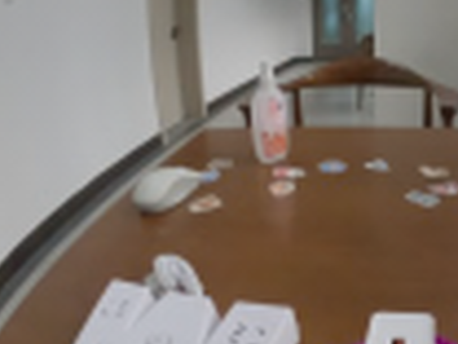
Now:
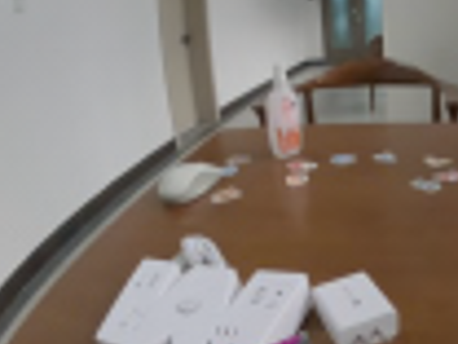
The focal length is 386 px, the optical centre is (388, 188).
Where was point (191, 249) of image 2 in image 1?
[164, 270]
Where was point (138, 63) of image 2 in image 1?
[126, 57]
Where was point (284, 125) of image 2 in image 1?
[269, 128]
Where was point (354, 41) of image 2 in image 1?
[345, 39]
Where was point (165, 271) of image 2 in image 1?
[135, 297]
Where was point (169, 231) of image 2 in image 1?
[143, 245]
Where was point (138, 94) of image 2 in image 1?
[125, 88]
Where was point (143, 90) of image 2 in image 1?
[130, 84]
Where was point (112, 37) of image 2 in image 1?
[100, 29]
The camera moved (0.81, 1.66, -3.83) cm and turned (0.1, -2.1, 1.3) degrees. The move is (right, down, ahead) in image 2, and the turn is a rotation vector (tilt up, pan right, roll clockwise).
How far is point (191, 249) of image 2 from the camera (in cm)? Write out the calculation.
In image 1: (164, 270)
Lens distortion: too large to triangulate
Depth by eye ≈ 31.4 cm
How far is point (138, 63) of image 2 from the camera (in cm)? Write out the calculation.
In image 1: (126, 57)
Lens distortion: too large to triangulate
Depth by eye ≈ 233.2 cm
